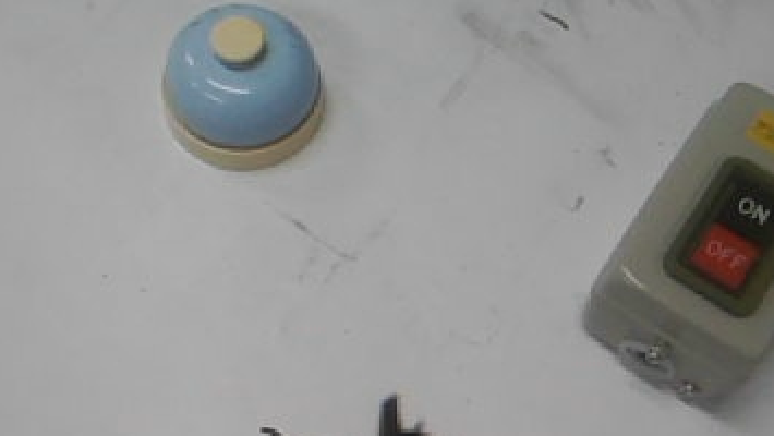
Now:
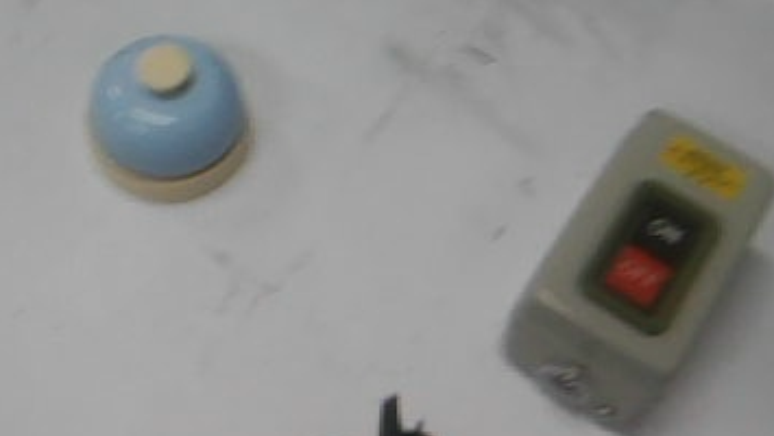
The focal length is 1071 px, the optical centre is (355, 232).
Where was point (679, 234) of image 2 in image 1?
[767, 213]
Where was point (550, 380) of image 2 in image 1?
[633, 355]
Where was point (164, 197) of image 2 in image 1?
[240, 165]
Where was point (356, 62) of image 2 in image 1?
[429, 29]
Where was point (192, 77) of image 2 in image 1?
[266, 48]
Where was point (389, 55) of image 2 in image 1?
[462, 22]
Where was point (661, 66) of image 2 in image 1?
[744, 31]
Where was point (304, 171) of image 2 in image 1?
[377, 141]
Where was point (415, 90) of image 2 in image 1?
[489, 58]
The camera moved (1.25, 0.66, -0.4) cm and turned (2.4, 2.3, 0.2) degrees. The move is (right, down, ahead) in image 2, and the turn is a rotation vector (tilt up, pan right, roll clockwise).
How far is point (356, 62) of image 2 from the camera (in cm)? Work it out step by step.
In image 1: (429, 29)
Lens distortion: small
Corrected for the turn = (429, 29) rotated by (-2.4, -2.3, -0.2) degrees = (385, 75)
Shift in x = 385 - 356 = 29 px
Pixels from centre = 385 - 355 = 30 px
Depth = (focal length * move right - pixels from centre * move ahead) / shift = (1071 * 1.25 - 30 * (-0.4)) / 29 = (1338.75 - (-12)) / 29 = 1350.75 / 29 = 46.6 cm
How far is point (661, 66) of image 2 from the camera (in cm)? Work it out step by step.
In image 1: (744, 31)
Lens distortion: small
Corrected for the turn = (744, 31) rotated by (-2.4, -2.3, -0.2) degrees = (693, 78)
Shift in x = 693 - 661 = 32 px
Pixels from centre = 693 - 355 = 338 px
Depth = (focal length * move right - pixels from centre * move ahead) / shift = (1071 * 1.25 - 338 * (-0.4)) / 32 = (1338.75 - (-135.2)) / 32 = 1473.95 / 32 = 46.1 cm
